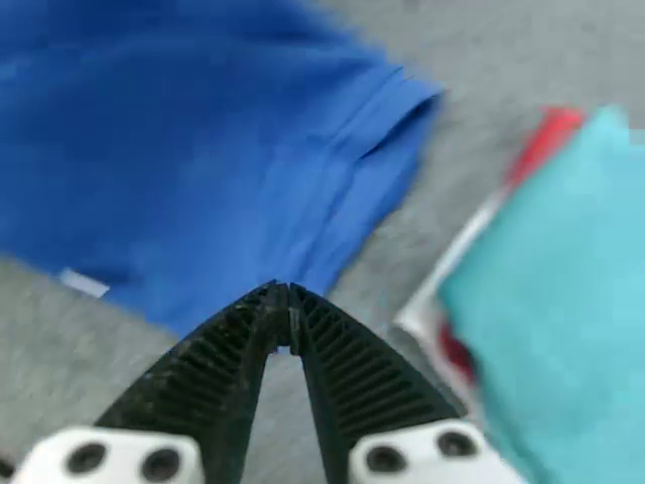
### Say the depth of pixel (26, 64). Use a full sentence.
Measured from the camera, pixel (26, 64) is 18.9 cm away.

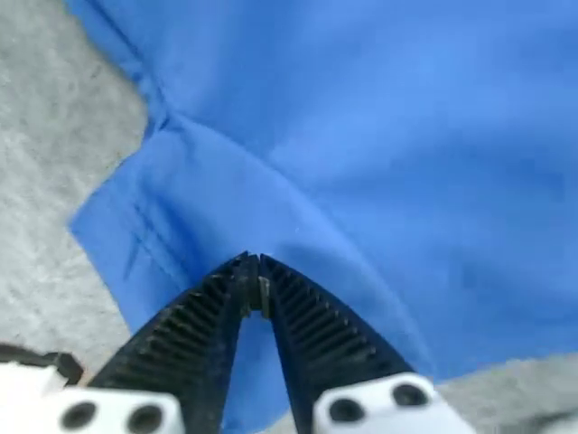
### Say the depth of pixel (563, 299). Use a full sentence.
Measured from the camera, pixel (563, 299) is 14.6 cm away.

